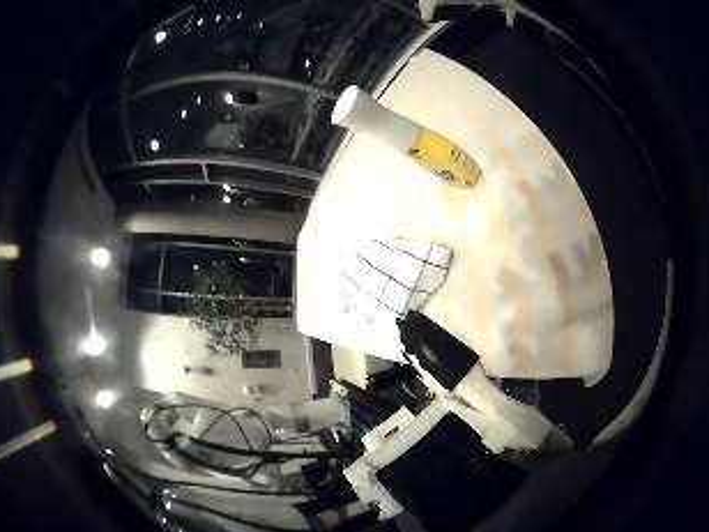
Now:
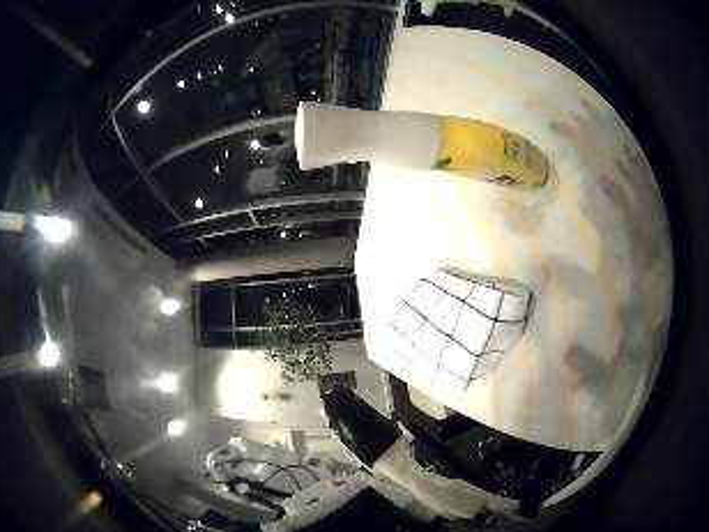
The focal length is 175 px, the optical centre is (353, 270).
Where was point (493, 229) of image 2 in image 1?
[432, 210]
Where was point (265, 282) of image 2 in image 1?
[200, 245]
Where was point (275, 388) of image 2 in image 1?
[198, 360]
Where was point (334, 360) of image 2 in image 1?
[261, 335]
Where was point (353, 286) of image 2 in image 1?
[288, 265]
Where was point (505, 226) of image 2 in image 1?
[440, 208]
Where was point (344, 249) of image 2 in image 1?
[282, 225]
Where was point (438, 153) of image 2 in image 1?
[413, 144]
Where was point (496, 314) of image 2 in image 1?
[427, 257]
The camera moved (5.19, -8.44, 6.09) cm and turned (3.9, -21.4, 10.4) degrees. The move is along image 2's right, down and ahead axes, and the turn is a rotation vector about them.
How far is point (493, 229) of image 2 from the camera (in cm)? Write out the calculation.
In image 1: (432, 210)
Lens distortion: too large to triangulate
Depth ≈ 20.5 cm
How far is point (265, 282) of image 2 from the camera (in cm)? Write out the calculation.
In image 1: (200, 245)
Lens distortion: too large to triangulate
Depth ≈ 356.3 cm
